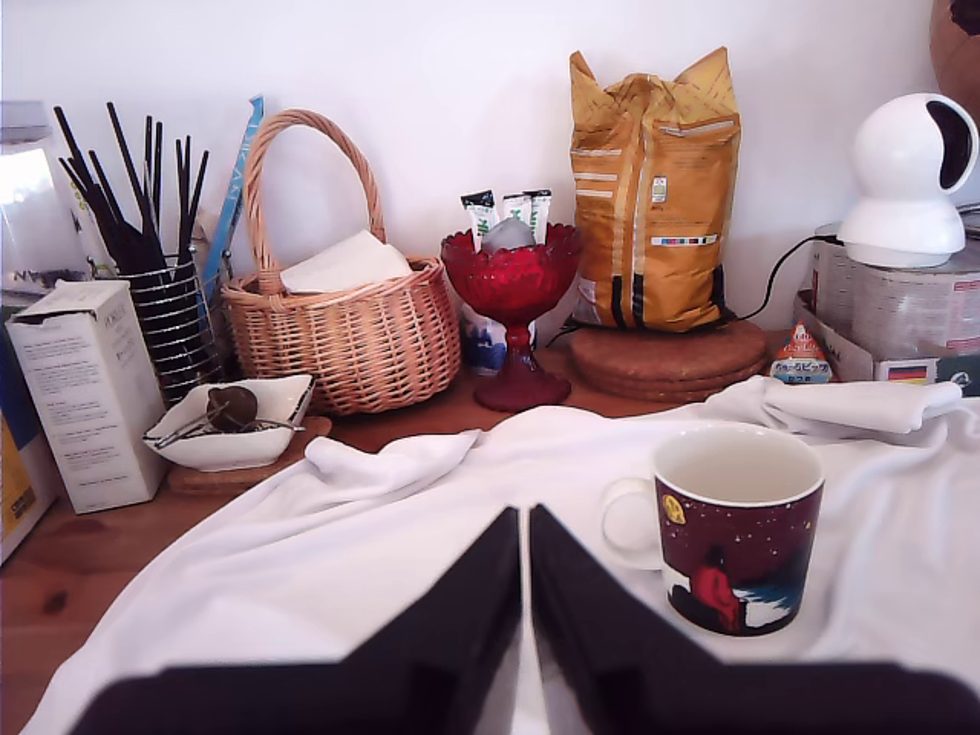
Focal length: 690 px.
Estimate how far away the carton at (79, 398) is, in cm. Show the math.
Actual size ≈ 9.2 cm
Edge pixels: (37, 411), (155, 376)
Size in pixels = √((155 − 37)² + (411 − 376)²) = 123 px
Depth = focal length × actual size / size in pixels = 690 × 9.2 / 123 = 51.6 cm
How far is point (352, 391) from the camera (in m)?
0.593
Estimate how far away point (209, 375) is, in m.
0.636
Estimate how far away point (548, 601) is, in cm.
9.8
